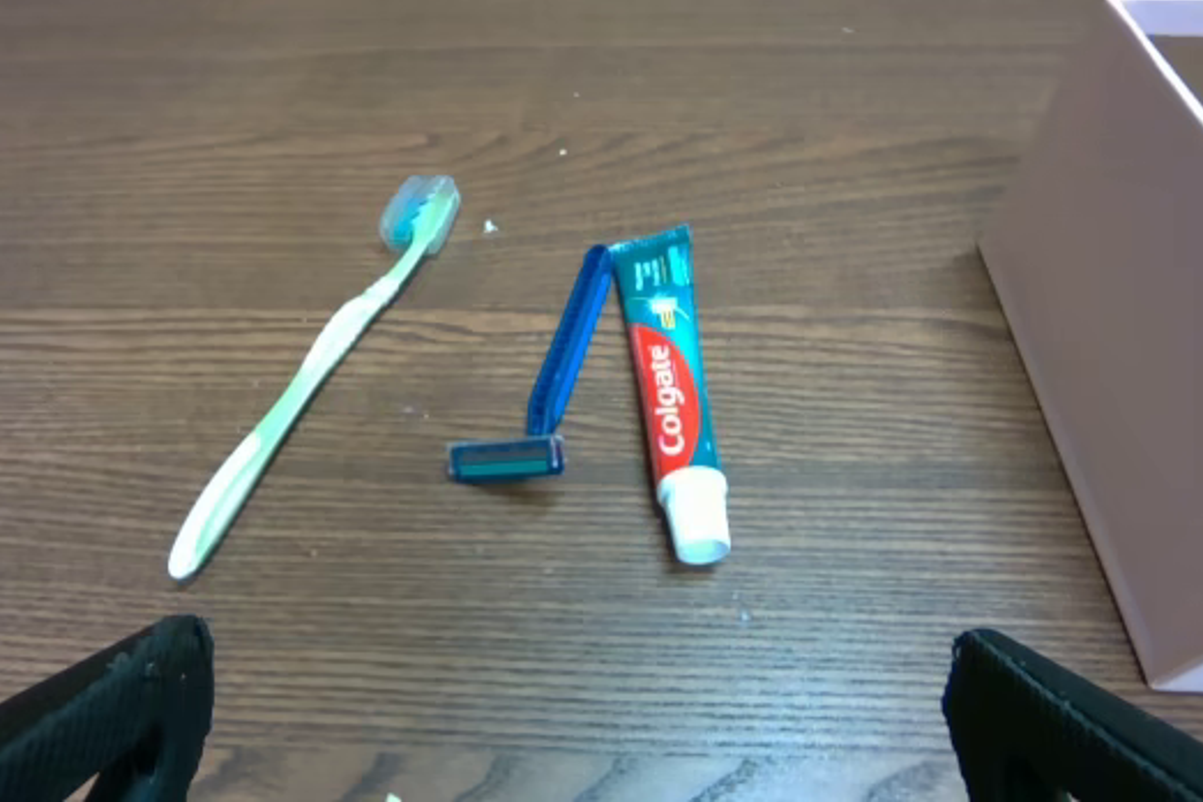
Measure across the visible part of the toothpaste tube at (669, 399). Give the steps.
True span ~ 2.1 cm
Edge pixels: (642, 404), (705, 393)
Apparent span = sqrt((705 - 642)**2 + (404 - 393)**2) = 64 px
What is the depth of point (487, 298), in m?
0.299
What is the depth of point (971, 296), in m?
0.297
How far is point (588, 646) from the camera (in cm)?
21.2
